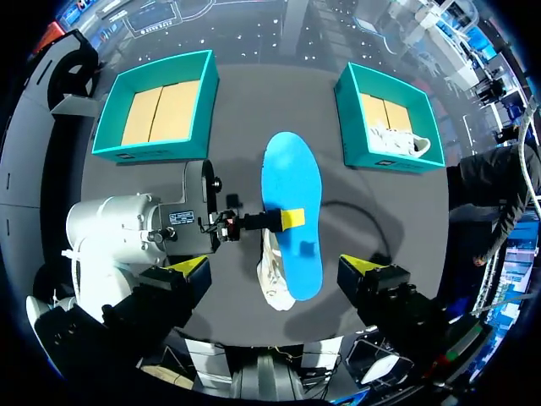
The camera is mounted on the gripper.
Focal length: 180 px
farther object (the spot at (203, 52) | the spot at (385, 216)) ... spot at (385, 216)
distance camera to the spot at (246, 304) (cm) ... 45.6
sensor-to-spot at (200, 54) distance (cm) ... 36.5
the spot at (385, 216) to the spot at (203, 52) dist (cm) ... 75.7
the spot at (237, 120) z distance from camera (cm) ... 49.5
